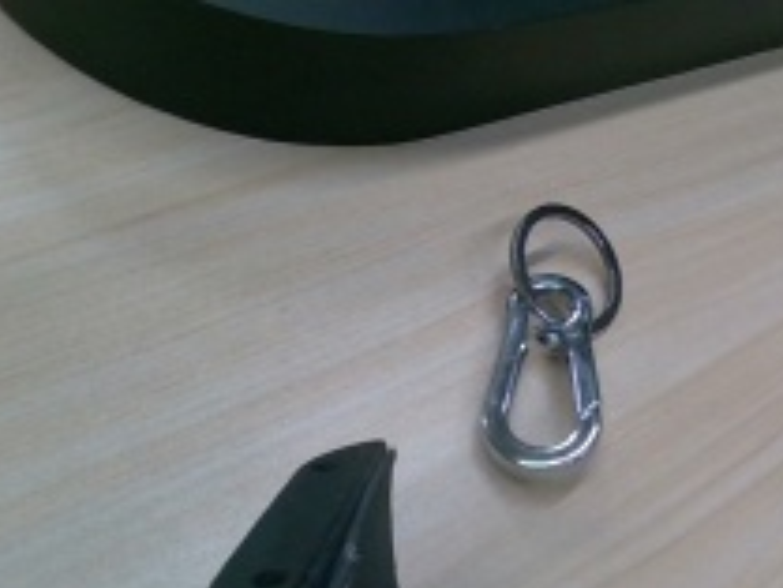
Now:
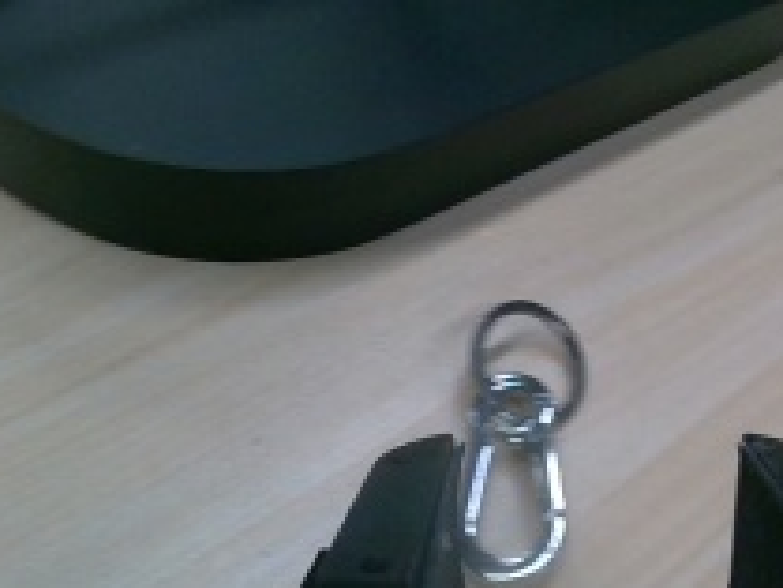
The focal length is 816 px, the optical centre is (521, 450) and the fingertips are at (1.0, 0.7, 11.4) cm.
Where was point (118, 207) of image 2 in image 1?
[147, 55]
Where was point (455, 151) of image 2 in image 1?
[507, 53]
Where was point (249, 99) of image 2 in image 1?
out of view
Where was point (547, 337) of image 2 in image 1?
[586, 249]
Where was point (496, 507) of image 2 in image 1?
[527, 402]
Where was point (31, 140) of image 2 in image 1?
out of view
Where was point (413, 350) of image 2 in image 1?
[450, 246]
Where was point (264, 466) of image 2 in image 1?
[289, 335]
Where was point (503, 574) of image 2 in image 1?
[537, 462]
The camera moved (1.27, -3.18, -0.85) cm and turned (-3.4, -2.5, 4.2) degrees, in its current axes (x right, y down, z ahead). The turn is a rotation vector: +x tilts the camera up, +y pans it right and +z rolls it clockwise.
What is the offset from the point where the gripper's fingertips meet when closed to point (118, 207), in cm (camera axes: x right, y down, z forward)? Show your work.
In image 1: (147, 55)
Lens distortion: small
With the camera's turn undone = (147, 55) rotated by (3.4, 2.5, -4.2) degrees = (149, 30)
Parallax in y = 30 - 207 = -177 px
Pixels from centre = 30 - 450 = -420 px
Depth = (focal length * move down - pixels from centre * move ahead) / parallax = (816 * (-3.18) - (-420) * (-0.85)) / (-177) = (-2594.88 - 357) / (-177) = -2951.88 / (-177) = 16.7 cm
Right of the camera = (x - centre x) * depth / focal length = (118 - 521) * 16.7 / 816 = -8.2 cm
Down from the camera = (y - centre y) * depth / focal length = (207 - 450) * 16.7 / 816 = -5.0 cm
Offset = (right, down, depth) - fingertips = (-8.2, -5.0, 16.7) - (1.0, 0.7, 11.4) = (-9.2, -5.7, 5.3) cm
Would the fingertips close on that exact spot? no
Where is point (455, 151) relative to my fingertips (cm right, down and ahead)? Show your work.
In image 1: (507, 53)
Lens distortion: small
With the camera's turn undone = (507, 53) rotated by (3.4, 2.5, -4.2) degrees = (511, -8)
Parallax in y = -8 - 151 = -159 px
Pixels from centre = -8 - 450 = -458 px
Depth = (focal length * move down - pixels from centre * move ahead) / parallax = (816 * (-3.18) - (-458) * (-0.85)) / (-159) = (-2594.88 - 389.3) / (-159) = -2984.18 / (-159) = 18.8 cm
Right of the camera = (x - centre x) * depth / focal length = (455 - 521) * 18.8 / 816 = -1.5 cm
Down from the camera = (y - centre y) * depth / focal length = (151 - 450) * 18.8 / 816 = -6.9 cm
Offset = (right, down, depth) - fingertips = (-1.5, -6.9, 18.8) - (1.0, 0.7, 11.4) = (-2.5, -7.6, 7.4) cm
Would the fingertips close on that exact spot? no
